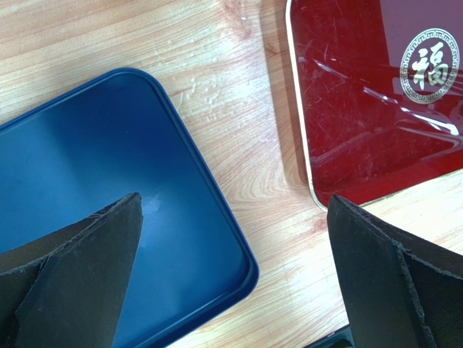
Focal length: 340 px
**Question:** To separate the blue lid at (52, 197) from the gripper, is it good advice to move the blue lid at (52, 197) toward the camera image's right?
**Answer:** no

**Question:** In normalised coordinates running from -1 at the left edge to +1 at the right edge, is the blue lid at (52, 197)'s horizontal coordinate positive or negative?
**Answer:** negative

